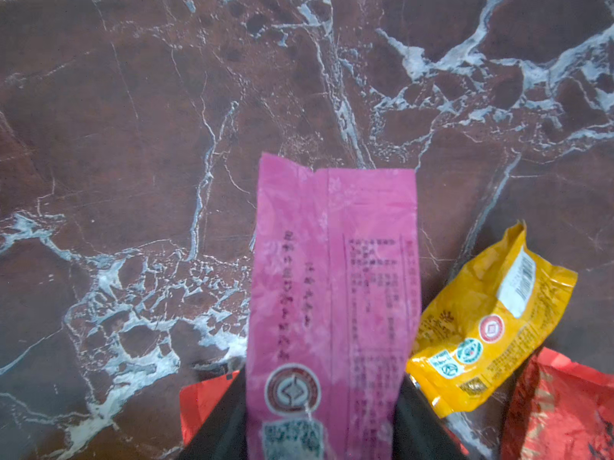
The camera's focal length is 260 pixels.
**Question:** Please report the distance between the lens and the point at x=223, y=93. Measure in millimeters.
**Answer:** Close to 179 millimeters.

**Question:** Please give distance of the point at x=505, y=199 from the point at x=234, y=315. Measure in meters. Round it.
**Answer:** It's about 0.21 meters.

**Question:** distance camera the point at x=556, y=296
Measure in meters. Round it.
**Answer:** 0.15 meters.

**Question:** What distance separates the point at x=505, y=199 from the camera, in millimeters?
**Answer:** The camera is 177 millimeters from the point at x=505, y=199.

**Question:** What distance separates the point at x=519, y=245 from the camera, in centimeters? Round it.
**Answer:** The depth is 15 centimeters.

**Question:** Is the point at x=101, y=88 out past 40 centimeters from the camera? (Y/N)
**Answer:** N

